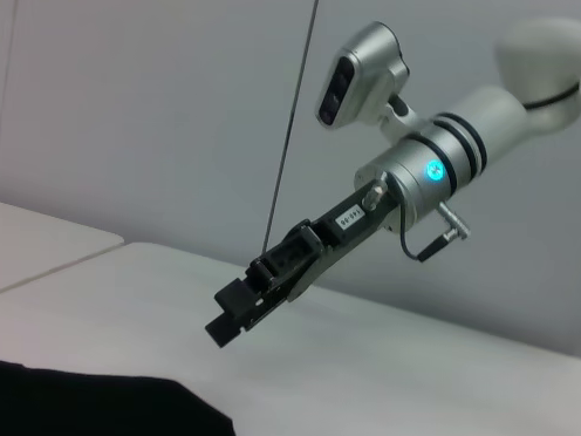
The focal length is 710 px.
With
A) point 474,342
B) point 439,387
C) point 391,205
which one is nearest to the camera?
point 391,205

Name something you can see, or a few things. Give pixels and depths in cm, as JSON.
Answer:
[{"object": "table", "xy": [421, 392], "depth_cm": 61.4}]

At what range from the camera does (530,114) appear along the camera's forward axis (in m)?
0.57

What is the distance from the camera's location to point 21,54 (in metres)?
0.91

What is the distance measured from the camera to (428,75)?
2.685ft

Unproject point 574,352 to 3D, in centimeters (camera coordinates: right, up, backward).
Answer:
(32.8, -15.5, -83.2)

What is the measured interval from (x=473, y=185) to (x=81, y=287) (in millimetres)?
448

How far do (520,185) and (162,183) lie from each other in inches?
17.07

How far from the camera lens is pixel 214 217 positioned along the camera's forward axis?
2.940ft

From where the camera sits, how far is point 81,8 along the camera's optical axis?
885 mm

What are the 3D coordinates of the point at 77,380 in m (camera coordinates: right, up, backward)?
(-0.145, -0.111, -0.494)

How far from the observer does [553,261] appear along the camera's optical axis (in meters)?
0.82

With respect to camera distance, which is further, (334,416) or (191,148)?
(191,148)

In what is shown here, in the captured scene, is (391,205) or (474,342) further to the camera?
(474,342)

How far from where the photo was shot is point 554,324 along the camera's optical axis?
0.83m

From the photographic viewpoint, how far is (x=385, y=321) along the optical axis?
2.558 feet

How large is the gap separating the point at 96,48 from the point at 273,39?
0.23 m

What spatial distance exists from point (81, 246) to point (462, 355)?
1.432ft
